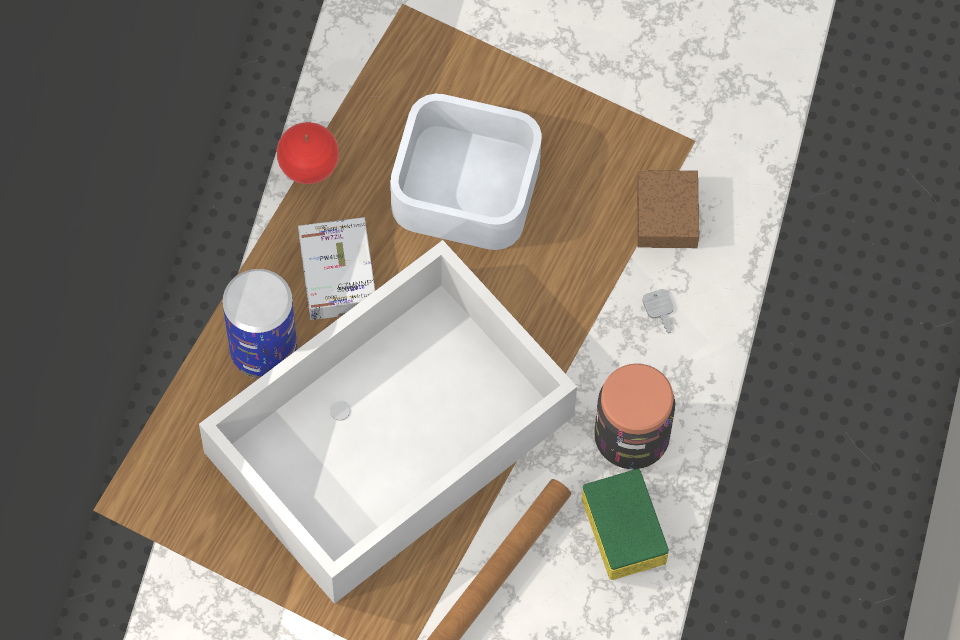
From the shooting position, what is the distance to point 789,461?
4.18m

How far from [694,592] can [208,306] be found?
0.73m

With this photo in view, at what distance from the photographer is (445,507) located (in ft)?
10.29

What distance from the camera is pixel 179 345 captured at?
4231 millimetres

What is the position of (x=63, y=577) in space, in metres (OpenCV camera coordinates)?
(-0.512, 0.316, 4.048)

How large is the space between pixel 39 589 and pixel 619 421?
1.08 metres

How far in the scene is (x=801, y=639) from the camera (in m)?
4.08

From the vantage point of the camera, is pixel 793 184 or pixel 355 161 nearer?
pixel 355 161

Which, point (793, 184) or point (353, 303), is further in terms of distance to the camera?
point (793, 184)

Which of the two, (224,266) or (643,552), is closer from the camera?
(643,552)

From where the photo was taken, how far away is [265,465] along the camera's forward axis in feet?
10.42

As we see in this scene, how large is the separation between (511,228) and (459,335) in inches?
4.61

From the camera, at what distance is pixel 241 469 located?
3.10 meters

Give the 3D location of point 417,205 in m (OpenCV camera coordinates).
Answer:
(-0.061, -0.112, 3.226)

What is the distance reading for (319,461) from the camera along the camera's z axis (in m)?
3.18

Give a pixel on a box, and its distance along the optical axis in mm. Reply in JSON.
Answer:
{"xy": [667, 209], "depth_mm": 3261}

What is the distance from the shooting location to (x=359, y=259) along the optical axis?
10.617 feet

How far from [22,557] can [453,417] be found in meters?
0.79
